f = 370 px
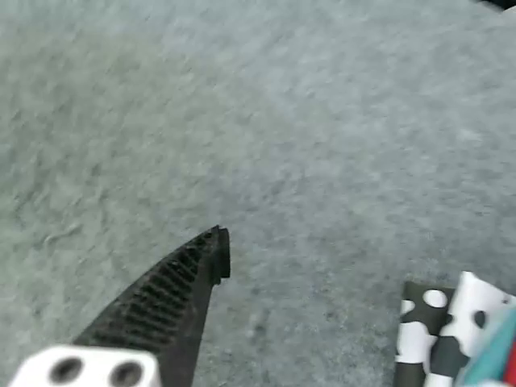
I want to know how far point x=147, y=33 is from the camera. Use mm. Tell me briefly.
Depth: 258 mm.
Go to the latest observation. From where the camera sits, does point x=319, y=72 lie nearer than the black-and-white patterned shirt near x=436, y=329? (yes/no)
No
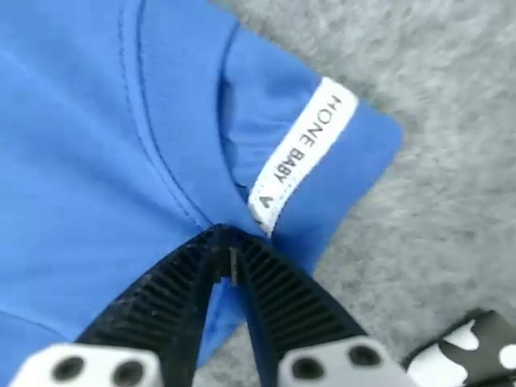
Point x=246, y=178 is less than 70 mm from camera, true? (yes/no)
No
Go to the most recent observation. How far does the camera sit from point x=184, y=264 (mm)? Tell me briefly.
That's 111 mm.
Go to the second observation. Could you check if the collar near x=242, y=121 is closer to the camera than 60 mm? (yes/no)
No
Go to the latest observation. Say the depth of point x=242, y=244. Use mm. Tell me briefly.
Close to 124 mm.
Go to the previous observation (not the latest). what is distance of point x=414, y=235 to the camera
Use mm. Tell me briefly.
Roughly 217 mm from the viewpoint.
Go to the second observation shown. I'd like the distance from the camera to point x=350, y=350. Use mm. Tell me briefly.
Estimated at 78 mm.
